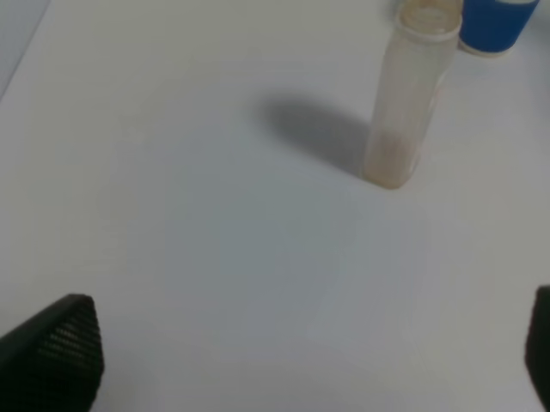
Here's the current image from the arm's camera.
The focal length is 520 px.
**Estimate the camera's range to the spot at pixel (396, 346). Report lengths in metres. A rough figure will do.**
0.32 m

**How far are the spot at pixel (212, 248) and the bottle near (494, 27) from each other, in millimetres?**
325 mm

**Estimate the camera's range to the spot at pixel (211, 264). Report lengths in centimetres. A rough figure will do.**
36 cm

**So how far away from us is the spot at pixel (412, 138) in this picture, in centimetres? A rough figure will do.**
37 cm

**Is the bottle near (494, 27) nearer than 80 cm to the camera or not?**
yes

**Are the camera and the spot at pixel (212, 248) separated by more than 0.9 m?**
no

